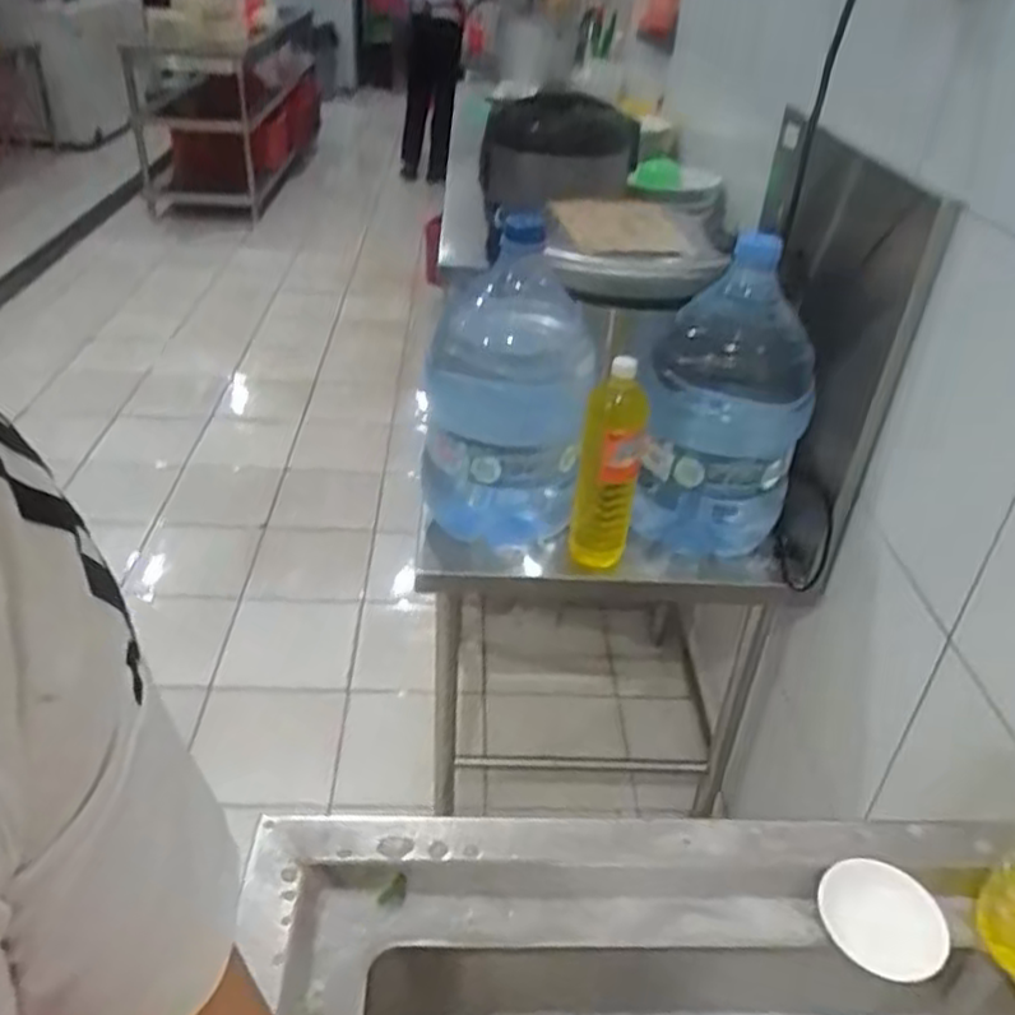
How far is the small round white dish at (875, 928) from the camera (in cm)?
63.3
